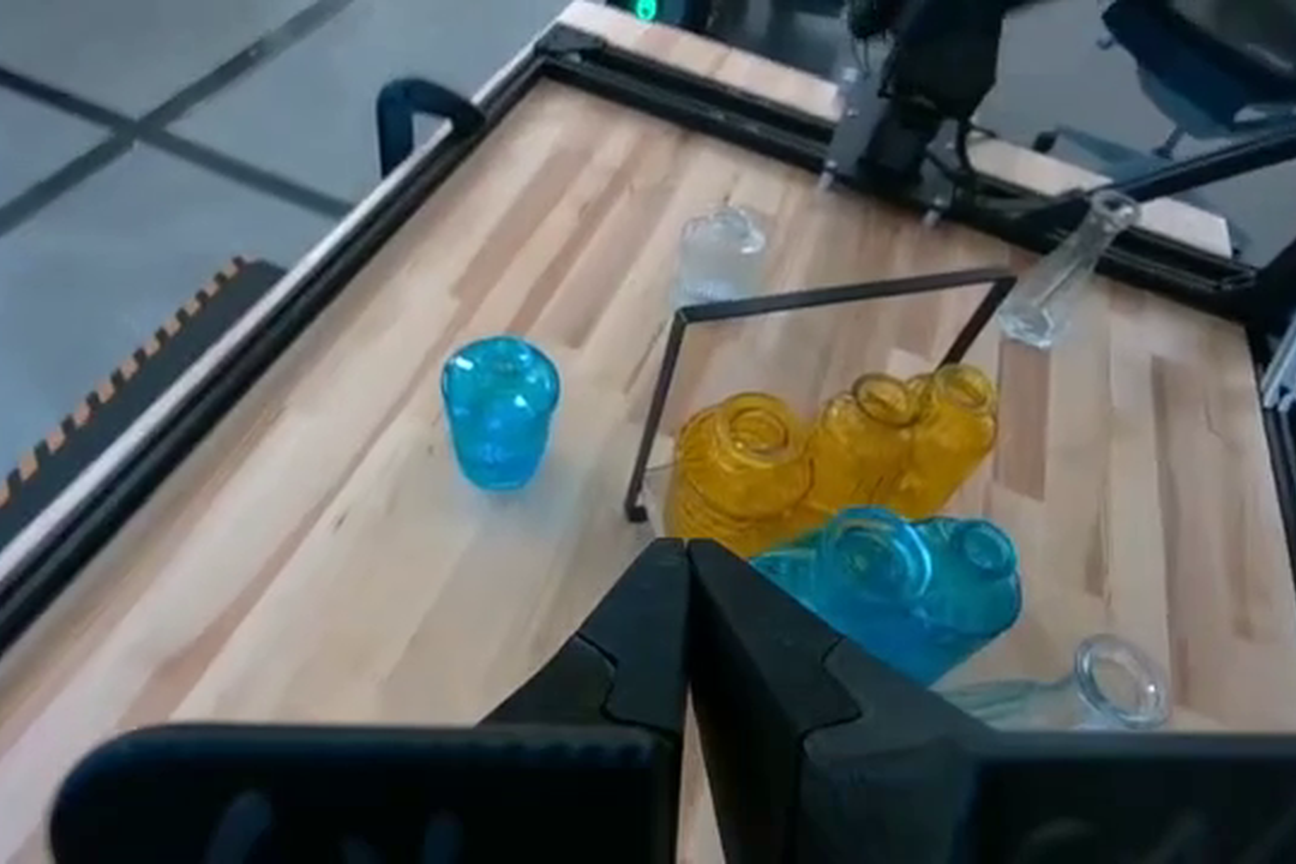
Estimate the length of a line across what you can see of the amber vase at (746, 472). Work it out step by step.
Real size: about 6.7 cm
Endpoints: (679, 460), (811, 485)
Apparent size = sqrt((811 - 679)^2 + (485 - 460)^2) = 134 px
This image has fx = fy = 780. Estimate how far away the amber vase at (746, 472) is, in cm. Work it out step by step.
Distance from the camera = focal length * real size / apparent size = 780 * 6.7 / 134 = 39.0 cm
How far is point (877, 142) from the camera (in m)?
0.745
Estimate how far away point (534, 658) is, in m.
0.445
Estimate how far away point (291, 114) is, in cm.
215.6
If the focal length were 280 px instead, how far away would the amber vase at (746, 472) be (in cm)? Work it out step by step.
Distance from the camera = focal length * real size / apparent size = 280 * 6.7 / 134 = 14.0 cm
